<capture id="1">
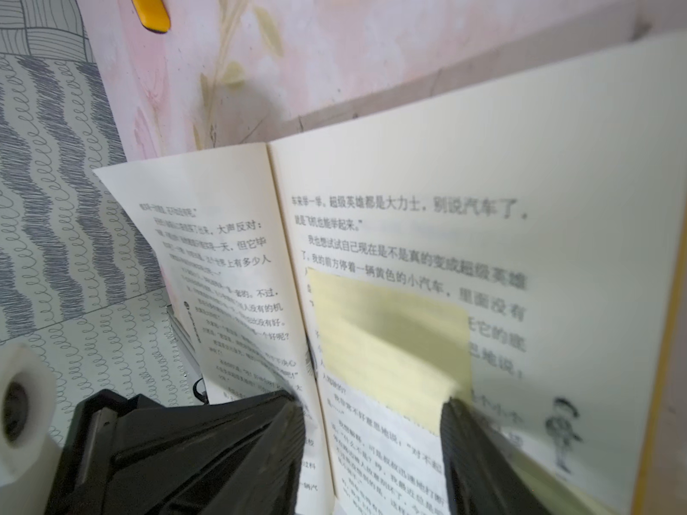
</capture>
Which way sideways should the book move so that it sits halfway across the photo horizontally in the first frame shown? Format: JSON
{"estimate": "left"}
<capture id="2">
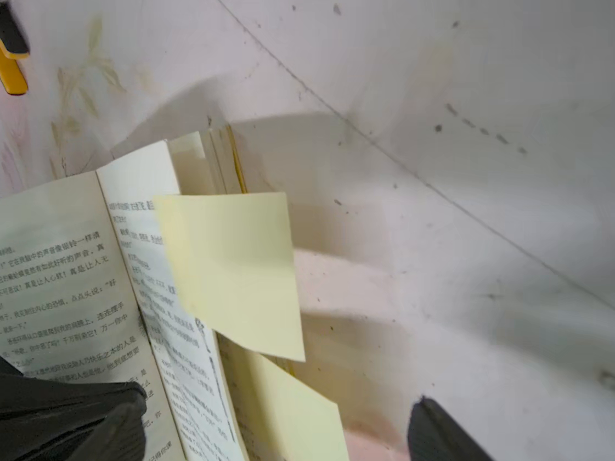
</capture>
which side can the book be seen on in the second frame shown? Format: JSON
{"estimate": "left"}
